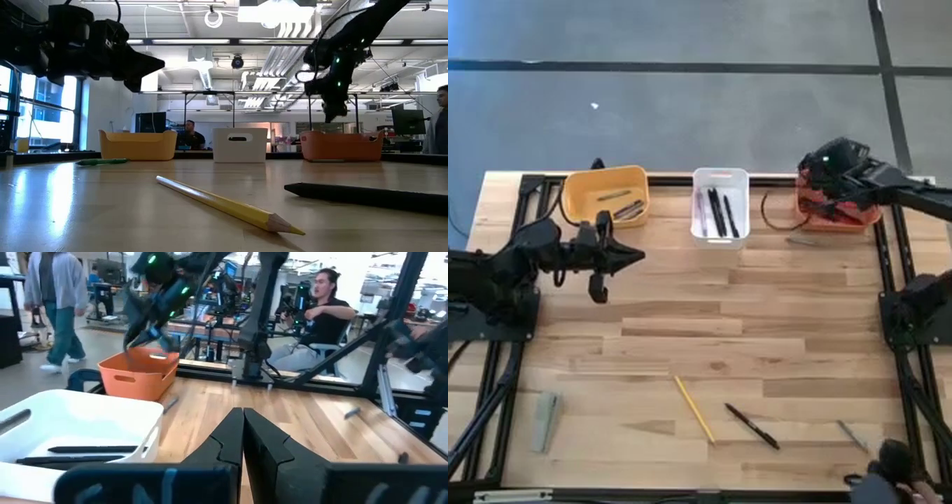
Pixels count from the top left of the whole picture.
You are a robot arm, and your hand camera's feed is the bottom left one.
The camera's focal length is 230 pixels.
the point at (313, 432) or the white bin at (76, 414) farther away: The point at (313, 432).
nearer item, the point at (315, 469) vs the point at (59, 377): The point at (315, 469).
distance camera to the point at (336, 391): 27.4 inches.
